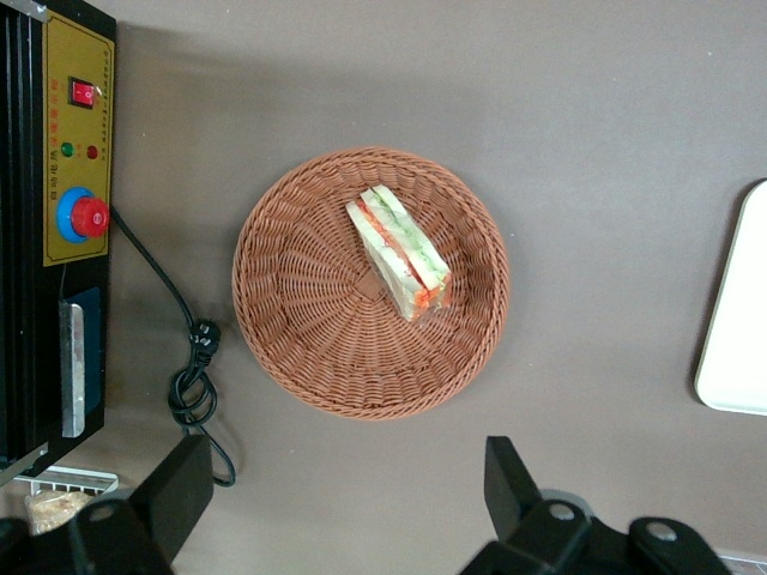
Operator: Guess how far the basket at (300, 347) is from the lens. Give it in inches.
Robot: 21.6 in
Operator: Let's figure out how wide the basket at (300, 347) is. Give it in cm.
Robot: 29.1 cm
